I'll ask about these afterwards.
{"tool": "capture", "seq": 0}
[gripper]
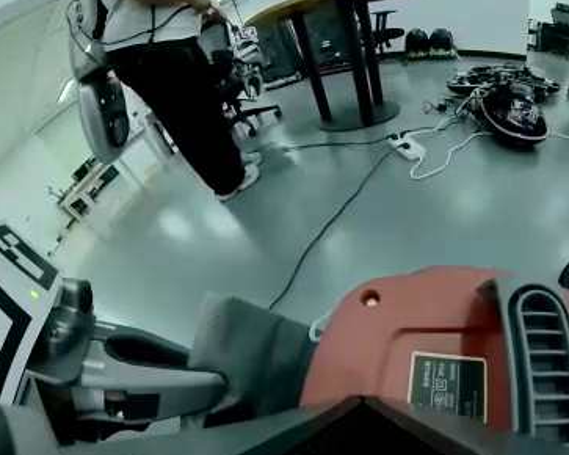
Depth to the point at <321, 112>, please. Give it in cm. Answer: 162.1
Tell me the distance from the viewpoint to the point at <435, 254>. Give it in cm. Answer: 55.8
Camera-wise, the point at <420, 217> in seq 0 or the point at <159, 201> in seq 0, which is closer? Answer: point at <420, 217> in seq 0
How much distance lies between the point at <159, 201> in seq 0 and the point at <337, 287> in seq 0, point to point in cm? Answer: 169.2
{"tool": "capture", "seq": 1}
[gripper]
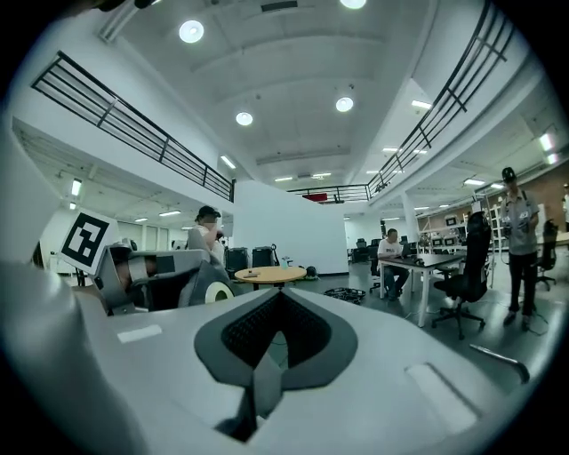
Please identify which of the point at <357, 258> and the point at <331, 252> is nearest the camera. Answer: point at <331, 252>
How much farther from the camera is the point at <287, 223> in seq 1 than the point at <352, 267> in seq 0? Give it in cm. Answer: 347.3
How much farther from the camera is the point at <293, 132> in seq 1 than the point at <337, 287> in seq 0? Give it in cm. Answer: 410.3
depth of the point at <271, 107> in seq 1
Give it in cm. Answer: 366.4
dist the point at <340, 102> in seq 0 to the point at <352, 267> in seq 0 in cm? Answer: 163.9
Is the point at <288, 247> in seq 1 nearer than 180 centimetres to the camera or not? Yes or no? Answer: no
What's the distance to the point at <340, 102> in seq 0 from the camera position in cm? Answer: 183.6
